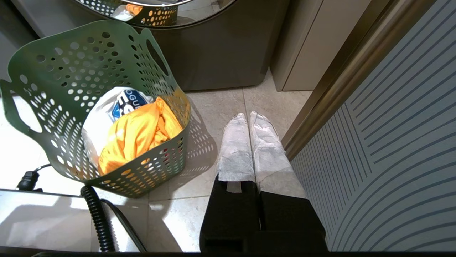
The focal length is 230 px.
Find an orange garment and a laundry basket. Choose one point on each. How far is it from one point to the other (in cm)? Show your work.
Orange garment: at (148, 126), depth ≈ 60.3 cm
Laundry basket: at (98, 57), depth ≈ 62.2 cm
Difference in the image plane ≈ 23.5 cm
Depth difference = 62.2 - 60.3 = 1.9 cm
Distance = sqrt(difference in the image plane^2 + depth difference^2) = sqrt(23.5^2 + 1.9^2) = 23.6 cm
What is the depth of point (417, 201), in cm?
22.9
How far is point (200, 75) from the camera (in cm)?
77.1
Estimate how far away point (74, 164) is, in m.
0.495
